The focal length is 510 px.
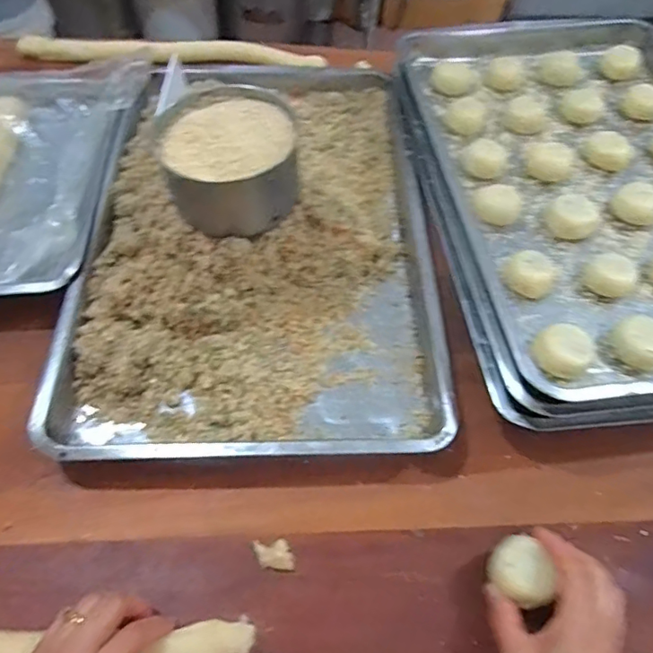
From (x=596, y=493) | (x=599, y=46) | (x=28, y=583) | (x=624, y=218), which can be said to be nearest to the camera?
(x=28, y=583)

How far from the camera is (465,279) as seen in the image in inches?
21.57

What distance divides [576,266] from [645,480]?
0.23m

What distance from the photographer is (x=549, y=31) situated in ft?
2.56

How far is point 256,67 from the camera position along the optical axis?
0.77m

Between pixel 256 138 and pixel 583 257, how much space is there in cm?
37.9

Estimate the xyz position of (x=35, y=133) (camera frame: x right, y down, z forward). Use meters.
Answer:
(-0.405, -0.269, 0.716)

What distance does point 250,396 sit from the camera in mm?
527

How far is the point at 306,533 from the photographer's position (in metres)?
0.47

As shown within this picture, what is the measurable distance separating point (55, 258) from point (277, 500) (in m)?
0.40

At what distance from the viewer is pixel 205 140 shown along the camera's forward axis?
1.725 feet

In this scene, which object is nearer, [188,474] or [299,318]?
[188,474]

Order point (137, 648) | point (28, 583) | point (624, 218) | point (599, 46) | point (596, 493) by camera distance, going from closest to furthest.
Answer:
point (137, 648) < point (28, 583) < point (596, 493) < point (624, 218) < point (599, 46)

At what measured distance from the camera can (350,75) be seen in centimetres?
80.7

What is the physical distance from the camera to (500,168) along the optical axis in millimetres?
634

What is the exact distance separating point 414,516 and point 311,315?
9.36 inches

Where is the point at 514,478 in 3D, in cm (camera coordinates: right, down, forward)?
(18.5, 14.9, 50.5)

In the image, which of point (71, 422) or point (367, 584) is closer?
point (367, 584)

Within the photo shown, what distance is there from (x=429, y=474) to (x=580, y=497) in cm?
14.6

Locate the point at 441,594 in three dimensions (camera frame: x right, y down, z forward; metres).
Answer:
(0.100, 0.231, 0.444)

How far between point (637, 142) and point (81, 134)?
728 mm

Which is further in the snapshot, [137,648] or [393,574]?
[393,574]

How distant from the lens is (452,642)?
1.393 ft
